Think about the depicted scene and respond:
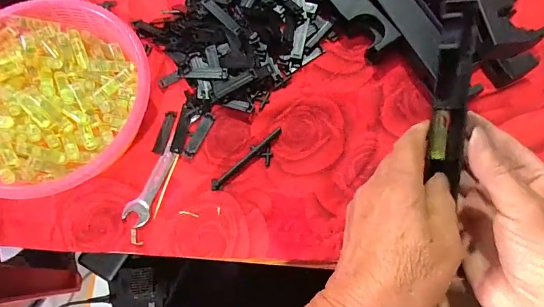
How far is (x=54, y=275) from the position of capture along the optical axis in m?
0.710

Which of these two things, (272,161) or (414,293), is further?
(272,161)

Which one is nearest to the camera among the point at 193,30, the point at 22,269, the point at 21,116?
the point at 21,116

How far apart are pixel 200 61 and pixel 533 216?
28.1 cm

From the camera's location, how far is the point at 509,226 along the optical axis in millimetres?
224

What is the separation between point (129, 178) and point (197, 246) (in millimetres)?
84

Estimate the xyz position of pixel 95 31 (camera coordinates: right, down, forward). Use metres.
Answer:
(-0.162, -0.112, 0.345)

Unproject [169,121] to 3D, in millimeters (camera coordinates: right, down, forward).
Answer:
(-93, -29, 342)

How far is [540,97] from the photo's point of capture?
0.339 metres

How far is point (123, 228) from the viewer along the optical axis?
0.312 metres

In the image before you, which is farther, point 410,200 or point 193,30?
point 193,30

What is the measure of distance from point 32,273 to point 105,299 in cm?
13.6

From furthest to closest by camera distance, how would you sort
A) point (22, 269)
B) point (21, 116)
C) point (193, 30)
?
point (22, 269) → point (193, 30) → point (21, 116)

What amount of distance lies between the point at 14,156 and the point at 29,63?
0.279ft

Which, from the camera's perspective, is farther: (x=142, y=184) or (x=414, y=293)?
(x=142, y=184)

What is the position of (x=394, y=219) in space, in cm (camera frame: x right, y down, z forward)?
(7.5, 4.0, 22.9)

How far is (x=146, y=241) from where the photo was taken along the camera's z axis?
30.7cm

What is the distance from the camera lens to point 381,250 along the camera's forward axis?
225 millimetres

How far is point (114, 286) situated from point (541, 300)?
602 millimetres

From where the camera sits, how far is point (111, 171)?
32.5cm

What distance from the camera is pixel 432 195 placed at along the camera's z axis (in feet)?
0.826

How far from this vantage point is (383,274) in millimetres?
217

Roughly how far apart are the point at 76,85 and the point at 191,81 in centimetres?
9.7
